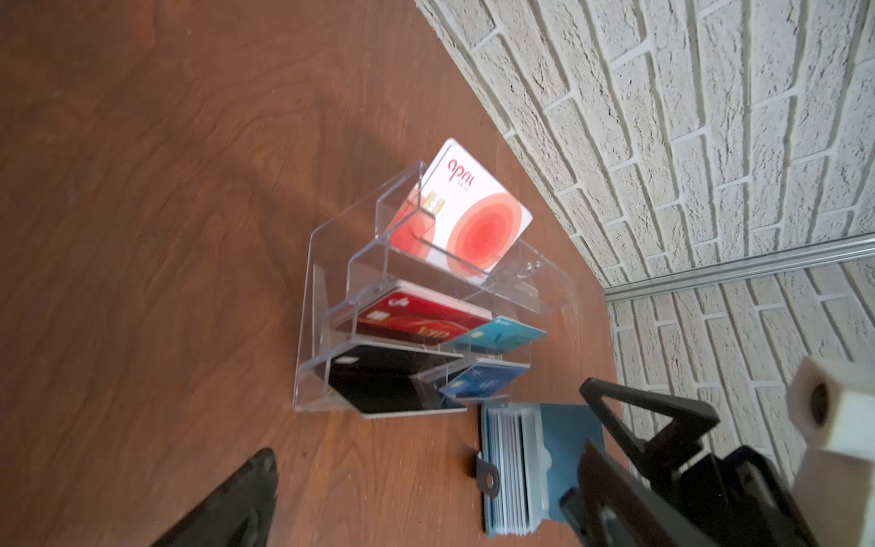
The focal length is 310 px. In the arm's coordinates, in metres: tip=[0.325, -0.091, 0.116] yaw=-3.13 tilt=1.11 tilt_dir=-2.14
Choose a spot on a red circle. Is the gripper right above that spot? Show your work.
Red circle: at (474, 222)
Going straight down, the gripper lands at: (272, 445)
Gap right in the picture ≈ 0.051 m
Gap up in the picture ≈ 0.108 m
Picture right, in the arm's axes = (cos(yaw), sin(yaw)) = (cos(-3.13), sin(-3.13)) = (-1.000, -0.012)
Picture up, in the arm's axes = (-sin(yaw), cos(yaw)) = (0.012, -1.000)
Move = gap right × picture right + gap up × picture up = 0.051 × (-1.000, -0.012) + 0.108 × (0.012, -1.000) = (-0.050, -0.109) m
New position = tip + move = (0.325, -0.091) + (-0.050, -0.109) = (0.275, -0.200) m
Distance to move = √((-0.050)² + (-0.109)²) = 0.120 m
Lined up (within 0.02 m)? 0.120 ≥ 0.02, so no
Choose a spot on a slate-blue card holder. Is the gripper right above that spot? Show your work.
Slate-blue card holder: at (564, 454)
Going straight down, the gripper lands at: (272, 445)
Gap right in the picture ≈ 0.282 m
Gap up in the picture ≈ -0.023 m
Picture right, in the arm's axes = (cos(yaw), sin(yaw)) = (cos(-3.13), sin(-3.13)) = (-1.000, -0.012)
Picture up, in the arm's axes = (-sin(yaw), cos(yaw)) = (0.012, -1.000)
Move = gap right × picture right + gap up × picture up = 0.282 × (-1.000, -0.012) + (-0.023) × (0.012, -1.000) = (-0.282, 0.020) m
New position = tip + move = (0.325, -0.091) + (-0.282, 0.020) = (0.043, -0.071) m
Distance to move = √((-0.282)² + 0.020²) = 0.283 m
Lined up (within 0.02 m)? 0.283 ≥ 0.02, so no
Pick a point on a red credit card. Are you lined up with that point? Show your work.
Red credit card: at (416, 322)
Going straight down, the gripper lands at: (272, 445)
Gap right in the picture ≈ 0.047 m
Gap up in the picture ≈ 0.059 m
Picture right, in the arm's axes = (cos(yaw), sin(yaw)) = (cos(-3.13), sin(-3.13)) = (-1.000, -0.012)
Picture up, in the arm's axes = (-sin(yaw), cos(yaw)) = (0.012, -1.000)
Move = gap right × picture right + gap up × picture up = 0.047 × (-1.000, -0.012) + 0.059 × (0.012, -1.000) = (-0.046, -0.060) m
New position = tip + move = (0.325, -0.091) + (-0.046, -0.060) = (0.279, -0.151) m
Distance to move = √((-0.046)² + (-0.060)²) = 0.076 m
Lined up (within 0.02 m)? 0.076 ≥ 0.02, so no
